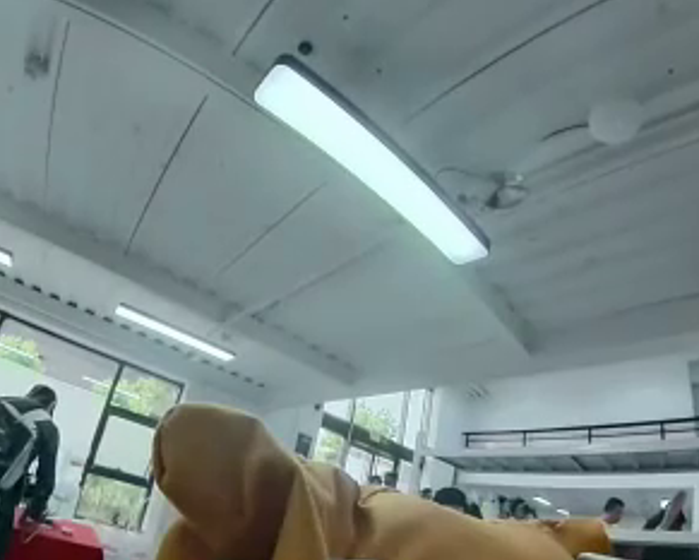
I'd like to know the distance between the point at (42, 342) and the point at (263, 294). Answer in m.
Answer: 3.2 metres
Looking at this photo, would you say the point at (217, 289) is nearer to the camera than the point at (419, 260)? Return a boolean.
Answer: False
Checking: how far is the point at (44, 99) from my camera right now (m)?
Answer: 1.6 metres
